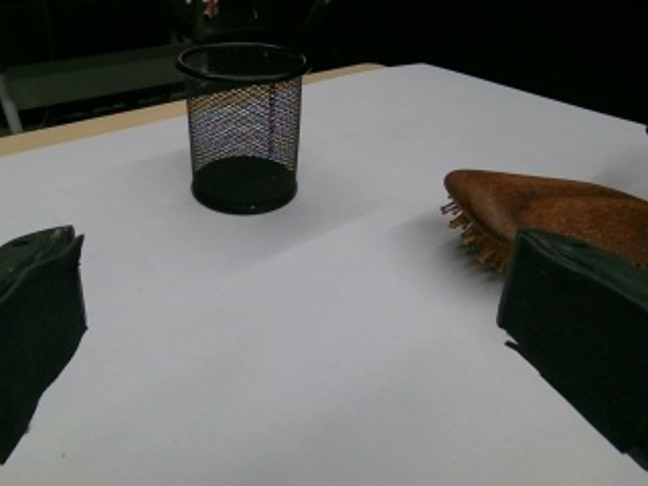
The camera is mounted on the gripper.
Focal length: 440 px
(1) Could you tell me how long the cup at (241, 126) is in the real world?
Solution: Approximately 12.5cm
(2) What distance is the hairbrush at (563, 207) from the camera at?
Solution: Approximately 24.5cm
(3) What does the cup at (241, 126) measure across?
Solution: Approximately 7.4cm
